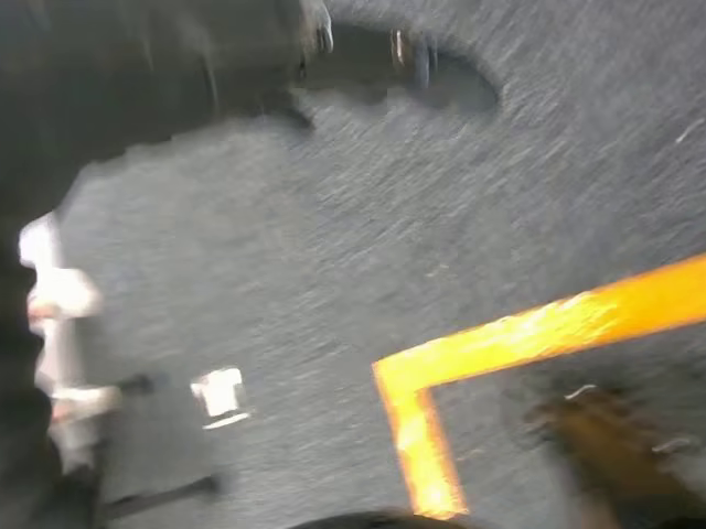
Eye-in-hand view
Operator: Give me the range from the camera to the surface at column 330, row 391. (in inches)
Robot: Roughly 26.9 inches.
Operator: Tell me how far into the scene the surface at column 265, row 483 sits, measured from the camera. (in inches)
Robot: Roughly 31.1 inches.
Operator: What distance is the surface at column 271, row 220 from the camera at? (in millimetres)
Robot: Roughly 729 millimetres.
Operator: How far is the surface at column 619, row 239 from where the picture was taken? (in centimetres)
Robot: Roughly 44.1 centimetres.
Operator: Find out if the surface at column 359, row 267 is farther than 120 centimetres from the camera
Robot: No.
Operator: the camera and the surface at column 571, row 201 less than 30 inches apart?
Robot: Yes.
